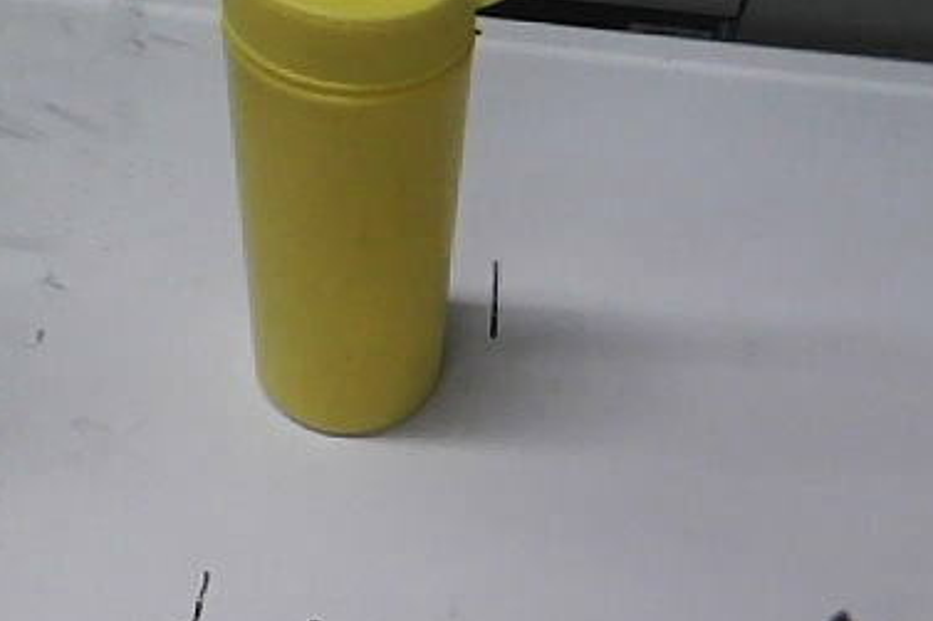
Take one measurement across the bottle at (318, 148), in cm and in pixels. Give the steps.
Physical size ≈ 5.7 cm
Endpoints: (236, 148), (461, 148)
Size in pixels = 461 - 236 = 225 px
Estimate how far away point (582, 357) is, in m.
0.436
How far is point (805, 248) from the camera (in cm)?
48.0
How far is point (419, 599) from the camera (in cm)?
37.1
